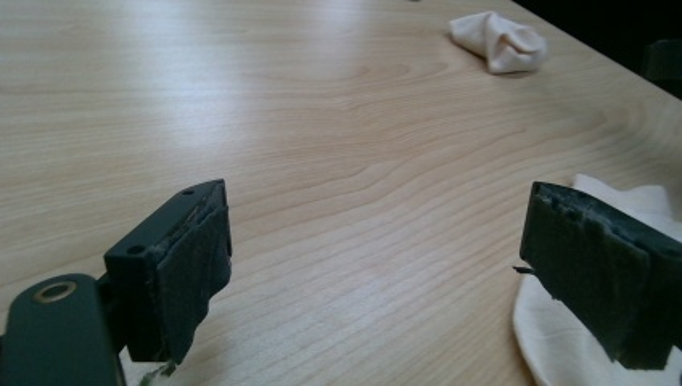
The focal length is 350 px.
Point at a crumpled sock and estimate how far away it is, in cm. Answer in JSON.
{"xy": [499, 41], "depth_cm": 31.9}
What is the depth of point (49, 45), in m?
0.184
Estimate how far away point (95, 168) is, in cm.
13.9
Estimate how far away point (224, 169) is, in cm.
15.7
